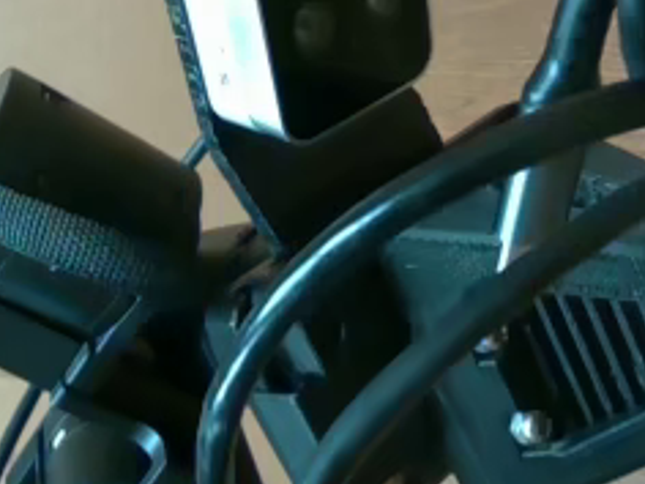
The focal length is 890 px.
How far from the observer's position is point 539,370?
165 mm

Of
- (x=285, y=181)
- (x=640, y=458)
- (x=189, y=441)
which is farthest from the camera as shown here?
(x=189, y=441)

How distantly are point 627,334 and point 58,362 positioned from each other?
0.503 ft

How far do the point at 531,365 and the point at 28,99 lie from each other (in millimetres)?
136

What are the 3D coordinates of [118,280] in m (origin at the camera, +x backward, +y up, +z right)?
(-0.223, -0.010, -0.051)

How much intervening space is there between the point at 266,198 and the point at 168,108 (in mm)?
753

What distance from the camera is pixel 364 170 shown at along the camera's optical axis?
0.645 feet

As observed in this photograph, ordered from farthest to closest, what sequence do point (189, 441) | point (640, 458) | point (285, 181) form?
point (189, 441) > point (285, 181) > point (640, 458)

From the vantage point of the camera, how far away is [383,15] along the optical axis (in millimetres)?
171

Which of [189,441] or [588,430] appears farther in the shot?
[189,441]

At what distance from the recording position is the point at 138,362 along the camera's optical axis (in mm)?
252

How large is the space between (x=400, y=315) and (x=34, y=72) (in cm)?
77.5

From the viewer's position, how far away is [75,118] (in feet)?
0.74

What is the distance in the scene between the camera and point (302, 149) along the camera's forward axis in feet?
0.62

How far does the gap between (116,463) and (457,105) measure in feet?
2.00

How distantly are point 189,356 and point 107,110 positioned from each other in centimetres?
68.5

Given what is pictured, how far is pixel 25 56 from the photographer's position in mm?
861

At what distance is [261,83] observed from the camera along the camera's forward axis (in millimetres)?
161

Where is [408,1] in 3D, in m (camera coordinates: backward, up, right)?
(-0.173, 0.046, 0.016)

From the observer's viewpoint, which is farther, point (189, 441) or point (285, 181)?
point (189, 441)

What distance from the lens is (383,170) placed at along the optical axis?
20.0 centimetres

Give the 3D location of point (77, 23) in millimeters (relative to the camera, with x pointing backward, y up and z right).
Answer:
(-871, 213, -239)
